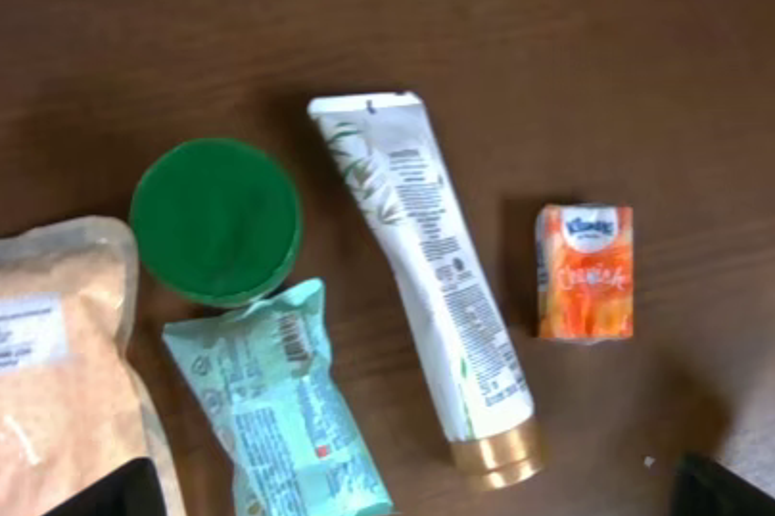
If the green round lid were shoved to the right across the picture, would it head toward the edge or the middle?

the middle

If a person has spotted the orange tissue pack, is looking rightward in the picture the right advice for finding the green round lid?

no

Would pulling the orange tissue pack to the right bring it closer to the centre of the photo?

no

